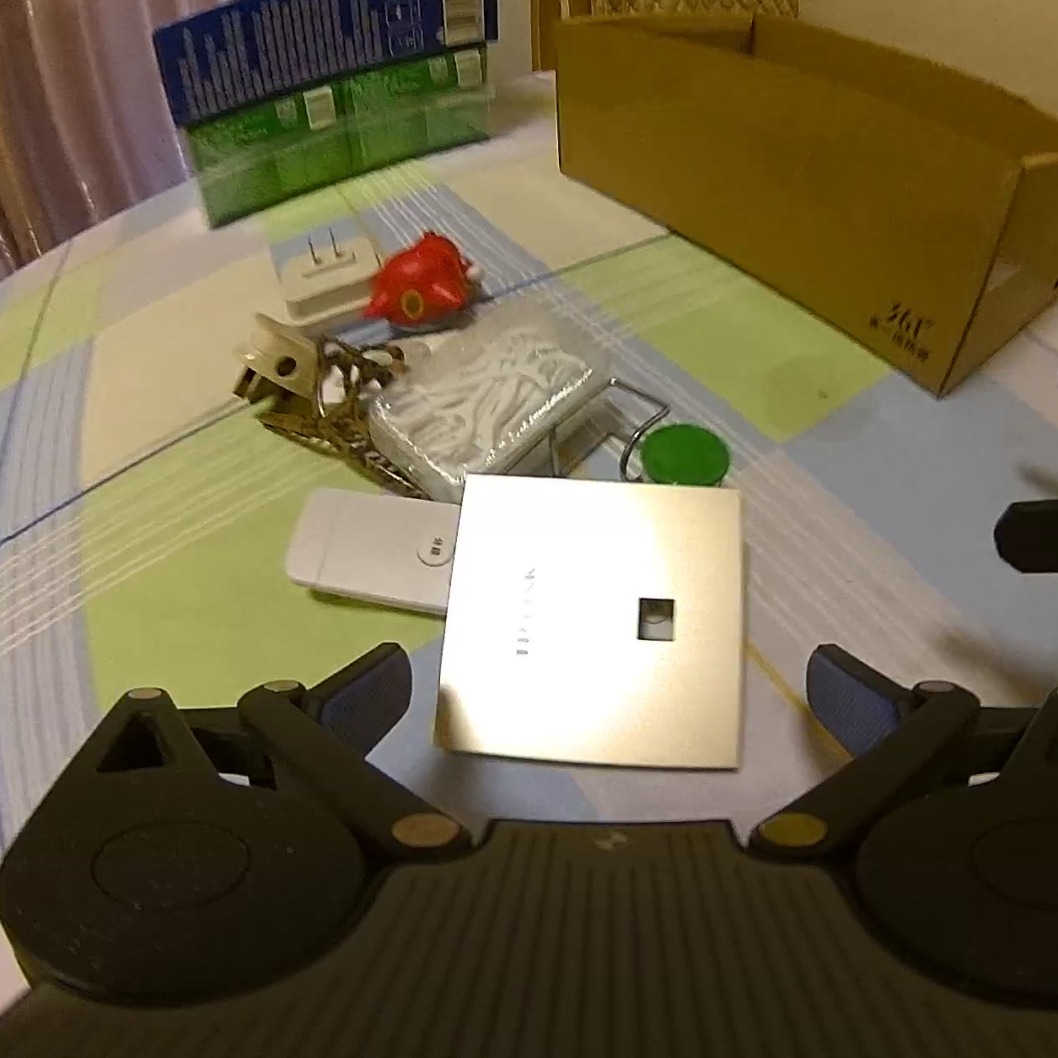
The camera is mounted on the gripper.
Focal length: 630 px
Q: I'm about to grab the green cap. How wide is it?
A: 3.1 cm
Q: Which one is more distant from the lens: the red toy or the cardboard box located at <885, 188>?
A: the red toy
Q: What's the spatial distance between the green cap located at <689, 454> and the cardboard box located at <885, 188>?
A: 16.4 cm
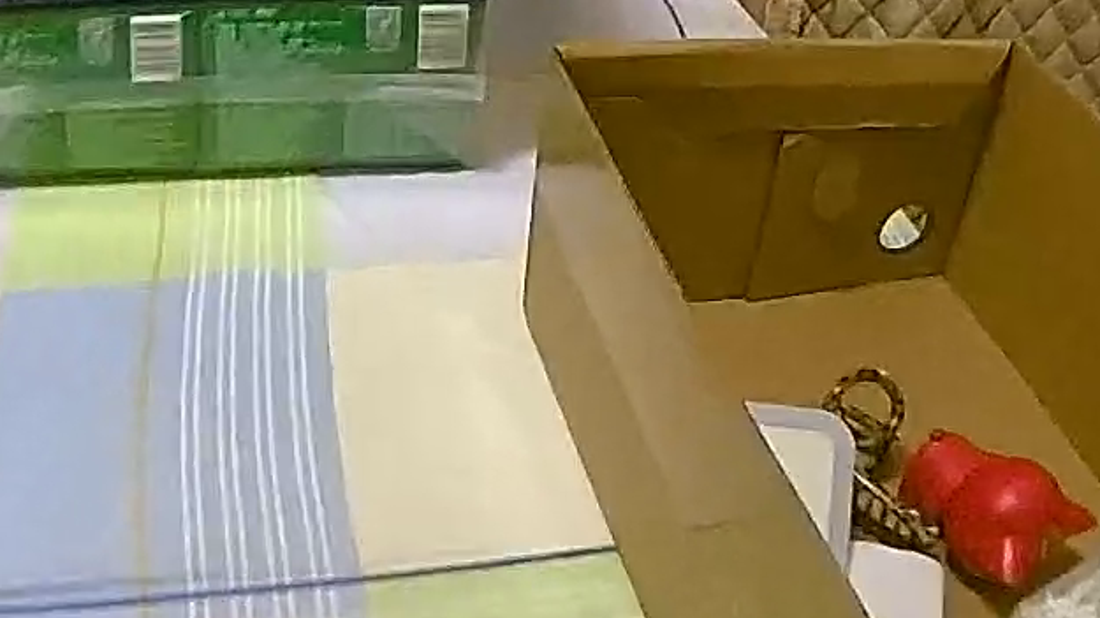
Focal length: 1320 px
Q: I'm about to grab the red toy. How wide is it?
A: 4.3 cm
